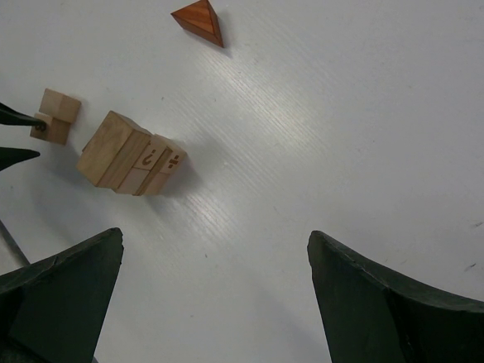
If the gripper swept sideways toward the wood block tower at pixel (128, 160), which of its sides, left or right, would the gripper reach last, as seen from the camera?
left
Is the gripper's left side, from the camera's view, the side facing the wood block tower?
yes
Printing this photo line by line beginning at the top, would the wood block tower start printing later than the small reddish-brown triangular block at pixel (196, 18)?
yes
